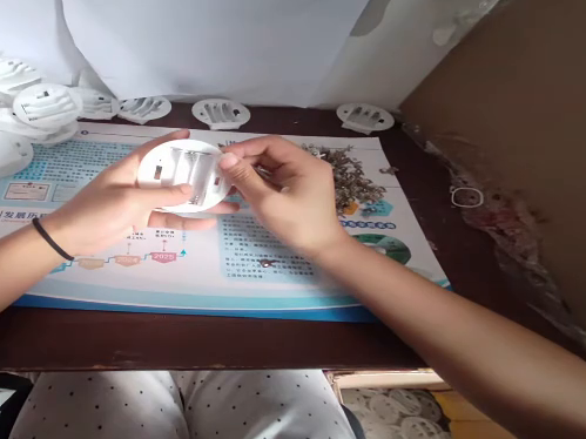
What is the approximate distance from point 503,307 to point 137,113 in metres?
0.424

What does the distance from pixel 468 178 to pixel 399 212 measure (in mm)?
116

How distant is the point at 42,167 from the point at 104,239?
6.69 inches

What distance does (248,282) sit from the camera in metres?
0.307

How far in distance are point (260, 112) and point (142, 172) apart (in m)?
0.287

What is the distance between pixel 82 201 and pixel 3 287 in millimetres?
88

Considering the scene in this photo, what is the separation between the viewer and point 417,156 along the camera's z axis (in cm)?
50.8

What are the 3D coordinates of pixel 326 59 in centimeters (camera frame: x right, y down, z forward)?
(3.2, -23.7, 46.1)

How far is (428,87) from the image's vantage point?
522mm

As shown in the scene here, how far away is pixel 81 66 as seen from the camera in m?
0.377

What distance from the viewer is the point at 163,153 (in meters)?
0.257

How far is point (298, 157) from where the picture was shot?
26.7cm

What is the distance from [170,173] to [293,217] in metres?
0.099

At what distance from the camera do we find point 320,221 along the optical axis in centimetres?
27.6

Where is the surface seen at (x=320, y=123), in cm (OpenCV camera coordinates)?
(2.8, -15.7, 50.6)

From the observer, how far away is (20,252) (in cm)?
19.3

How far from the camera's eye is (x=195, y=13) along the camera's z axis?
37.2 centimetres

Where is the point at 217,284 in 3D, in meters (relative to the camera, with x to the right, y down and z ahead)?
(-0.059, 0.068, 0.295)
